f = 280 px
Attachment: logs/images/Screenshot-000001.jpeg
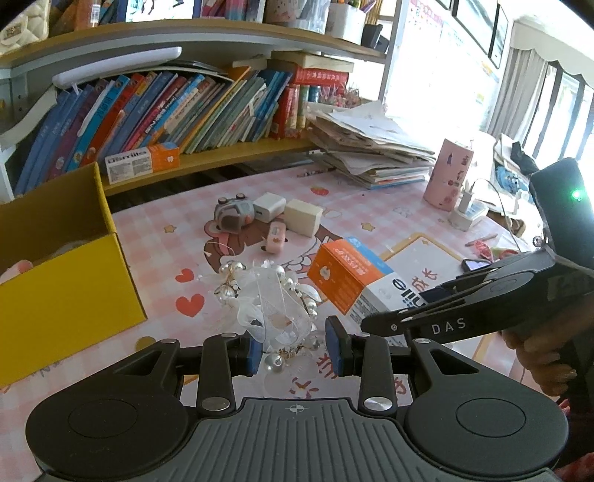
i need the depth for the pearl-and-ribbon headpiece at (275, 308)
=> Around 14.1 cm
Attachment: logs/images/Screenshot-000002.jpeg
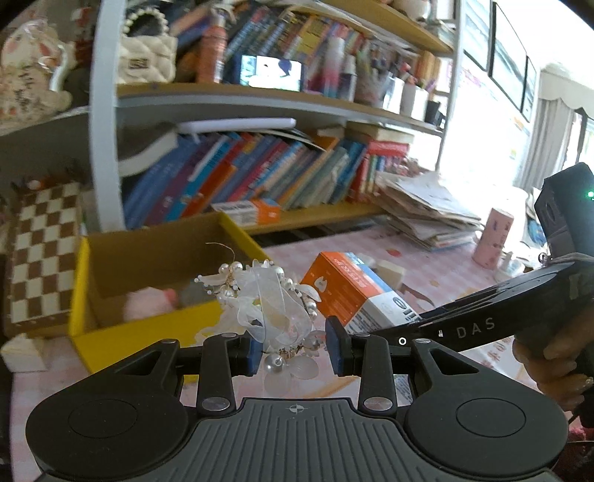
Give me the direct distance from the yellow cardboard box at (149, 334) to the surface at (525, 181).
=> Around 395.8 cm
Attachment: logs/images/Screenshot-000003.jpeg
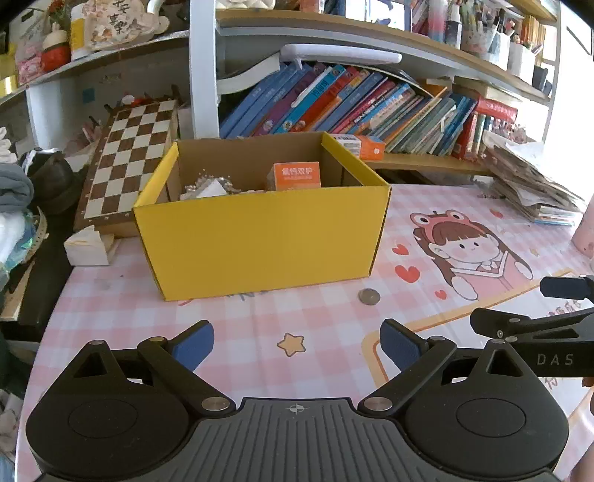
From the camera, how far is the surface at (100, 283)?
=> Around 29.2 cm
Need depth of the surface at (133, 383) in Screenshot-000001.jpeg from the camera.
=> Around 6.2 cm
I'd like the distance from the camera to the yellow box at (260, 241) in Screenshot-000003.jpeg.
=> Around 25.6 cm
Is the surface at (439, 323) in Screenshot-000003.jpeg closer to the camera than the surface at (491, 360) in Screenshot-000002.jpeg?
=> Yes
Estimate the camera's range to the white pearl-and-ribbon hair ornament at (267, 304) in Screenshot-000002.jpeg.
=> Around 13.9 cm
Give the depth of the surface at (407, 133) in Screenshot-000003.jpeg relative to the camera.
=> Around 57.8 cm
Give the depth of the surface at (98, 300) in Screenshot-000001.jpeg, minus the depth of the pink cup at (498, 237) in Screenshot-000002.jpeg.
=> -40.0 cm
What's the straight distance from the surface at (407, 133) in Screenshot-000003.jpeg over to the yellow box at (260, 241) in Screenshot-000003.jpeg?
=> Around 51.8 cm
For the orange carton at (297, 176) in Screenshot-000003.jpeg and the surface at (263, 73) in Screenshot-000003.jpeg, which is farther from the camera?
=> The surface at (263, 73) in Screenshot-000003.jpeg
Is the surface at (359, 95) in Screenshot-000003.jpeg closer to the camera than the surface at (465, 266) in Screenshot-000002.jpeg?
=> Yes
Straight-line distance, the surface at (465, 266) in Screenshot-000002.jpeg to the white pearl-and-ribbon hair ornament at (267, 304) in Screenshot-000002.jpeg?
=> Around 68.4 cm
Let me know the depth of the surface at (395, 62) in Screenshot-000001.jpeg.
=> Around 62.7 cm
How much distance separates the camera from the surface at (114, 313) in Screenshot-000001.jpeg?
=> Around 23.0 cm
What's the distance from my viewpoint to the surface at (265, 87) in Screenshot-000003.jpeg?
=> Around 47.0 cm
